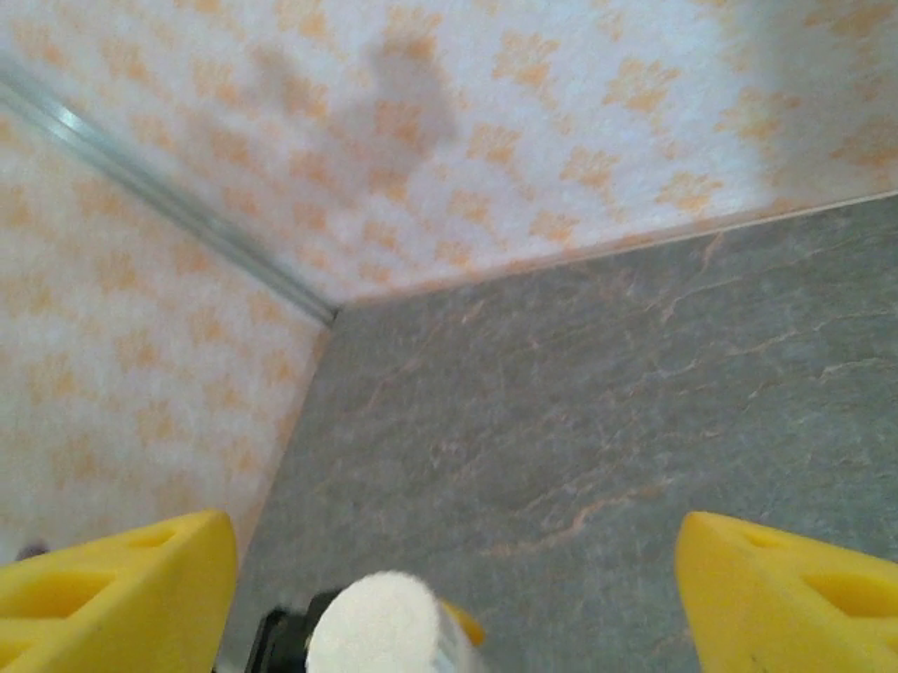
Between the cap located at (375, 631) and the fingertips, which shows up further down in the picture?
In the picture, the cap located at (375, 631) appears further down.
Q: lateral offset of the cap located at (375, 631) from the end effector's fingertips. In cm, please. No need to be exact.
Should be 2 centimeters to the left.
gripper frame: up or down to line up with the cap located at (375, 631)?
You'd move down.
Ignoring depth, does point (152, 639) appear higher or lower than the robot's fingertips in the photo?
Point (152, 639) is lower in the photo.
